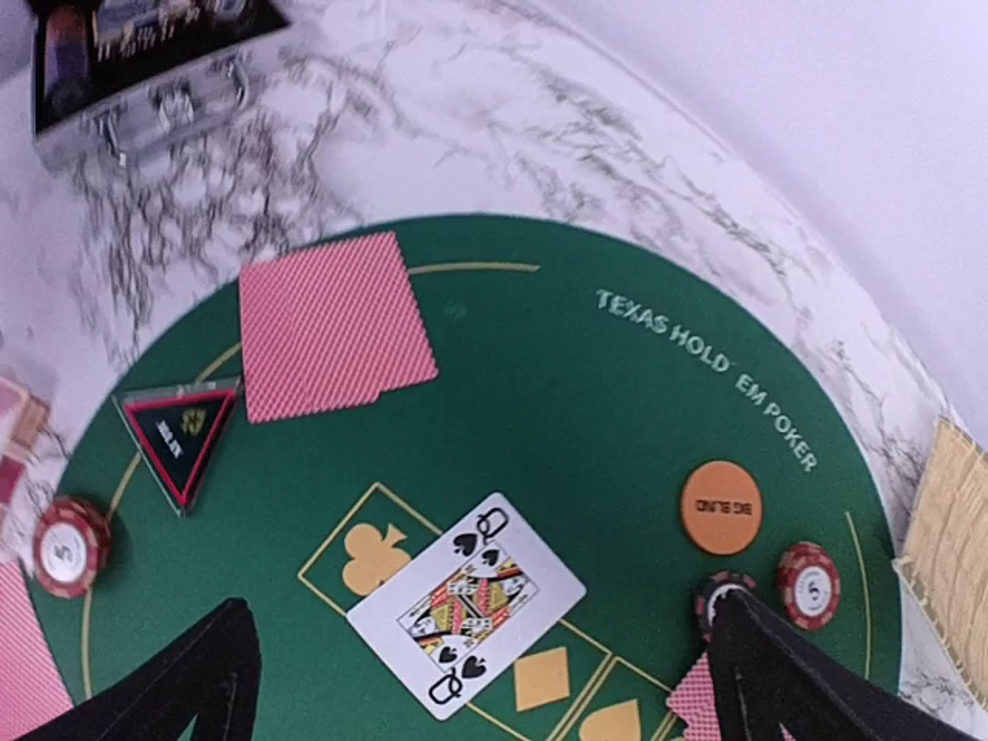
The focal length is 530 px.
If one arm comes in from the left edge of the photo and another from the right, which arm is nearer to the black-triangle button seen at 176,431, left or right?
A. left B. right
A. left

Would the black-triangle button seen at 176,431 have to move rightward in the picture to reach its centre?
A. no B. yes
B. yes

